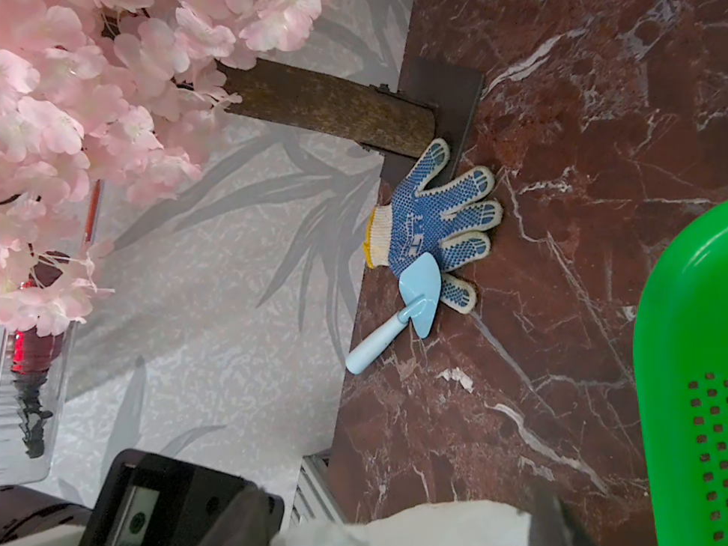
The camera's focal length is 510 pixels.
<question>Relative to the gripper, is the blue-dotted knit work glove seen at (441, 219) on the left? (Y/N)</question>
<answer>N</answer>
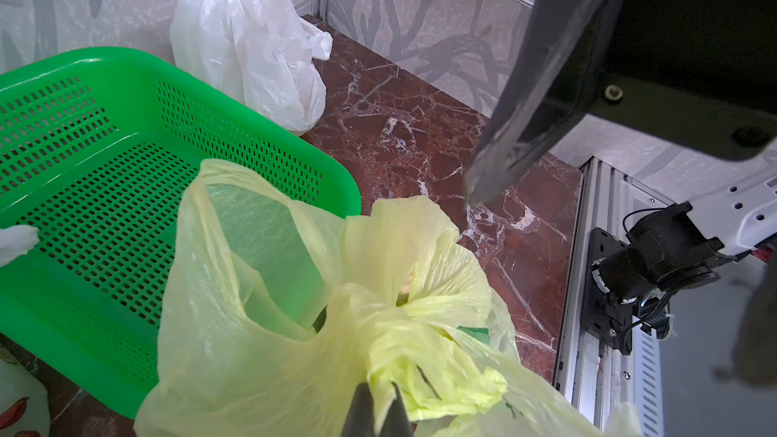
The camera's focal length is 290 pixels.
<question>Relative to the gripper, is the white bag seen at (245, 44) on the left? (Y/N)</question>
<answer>Y</answer>
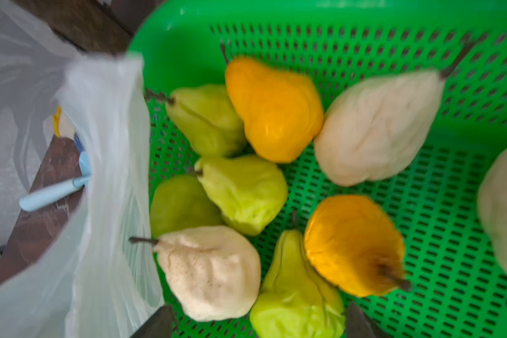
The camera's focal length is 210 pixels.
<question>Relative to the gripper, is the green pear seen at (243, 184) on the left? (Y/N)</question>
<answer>Y</answer>
